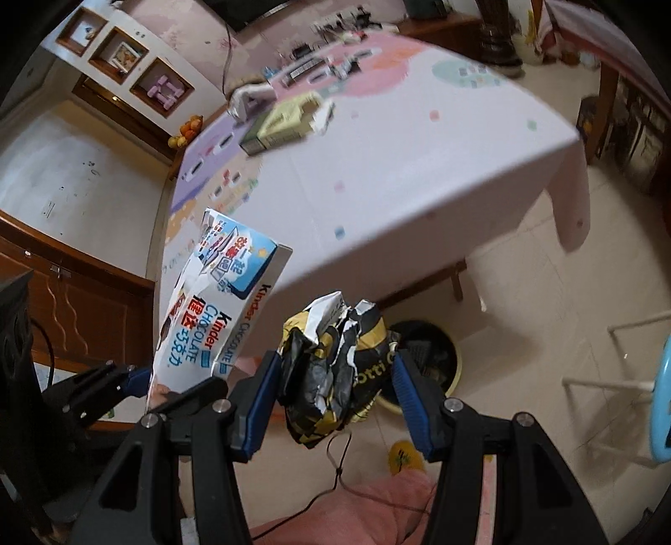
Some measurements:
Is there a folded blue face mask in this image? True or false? false
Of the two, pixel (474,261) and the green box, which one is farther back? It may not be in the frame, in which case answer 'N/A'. Farther: pixel (474,261)
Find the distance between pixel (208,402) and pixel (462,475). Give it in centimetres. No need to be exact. Approximately 14 centimetres.
